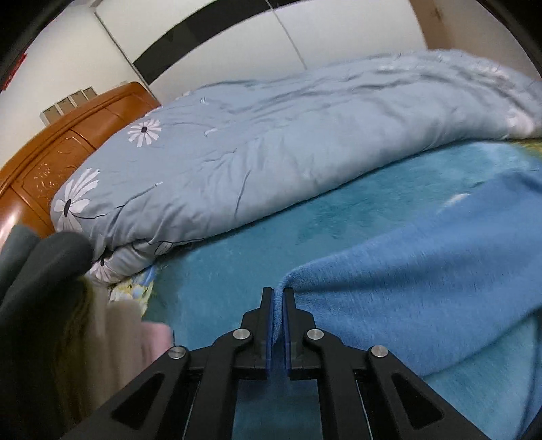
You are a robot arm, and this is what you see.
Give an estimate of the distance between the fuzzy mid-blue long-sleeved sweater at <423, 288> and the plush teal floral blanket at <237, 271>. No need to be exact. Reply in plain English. Just about 195mm.
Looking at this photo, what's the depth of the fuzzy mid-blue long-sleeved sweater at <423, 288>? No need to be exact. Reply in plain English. About 104mm.
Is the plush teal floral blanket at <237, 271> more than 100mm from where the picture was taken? yes
